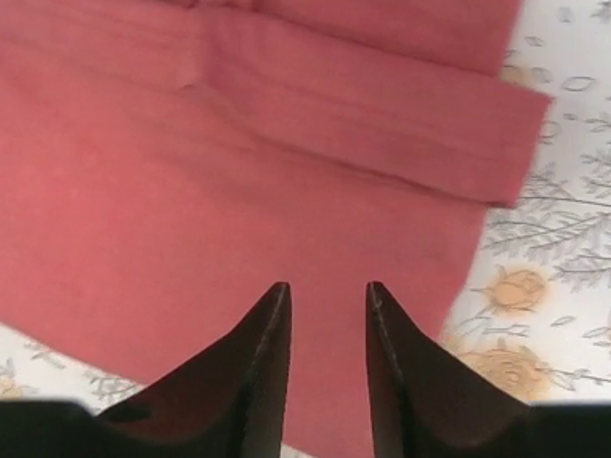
[INFO] true distance the spot at (66, 244) to the spot at (445, 87): 183 millimeters
[INFO] true distance the spot at (401, 434) to the spot at (58, 261): 262 millimeters
[INFO] true distance the spot at (93, 401) to the spot at (574, 369): 229 millimeters
[INFO] the spot at (66, 244) camera range: 292 millimeters
[INFO] the spot at (93, 401) distance from lens: 322 millimeters
[INFO] more distant: the spot at (95, 343) or the spot at (401, 434): the spot at (95, 343)
[INFO] the spot at (445, 87) camera distance: 220 millimeters
